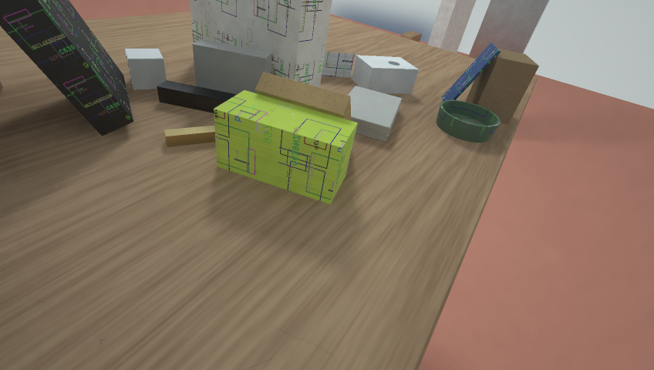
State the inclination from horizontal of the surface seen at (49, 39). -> 90°.
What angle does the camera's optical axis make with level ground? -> 37°.
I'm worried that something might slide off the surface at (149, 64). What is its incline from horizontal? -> 90°.
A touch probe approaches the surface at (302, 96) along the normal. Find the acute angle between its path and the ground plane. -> 52°.
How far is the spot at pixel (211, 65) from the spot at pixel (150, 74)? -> 3 inches.
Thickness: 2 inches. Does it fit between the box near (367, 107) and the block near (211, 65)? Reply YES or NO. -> YES.
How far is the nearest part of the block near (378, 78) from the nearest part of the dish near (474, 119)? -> 3 inches.
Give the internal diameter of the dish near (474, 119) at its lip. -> 3 inches.
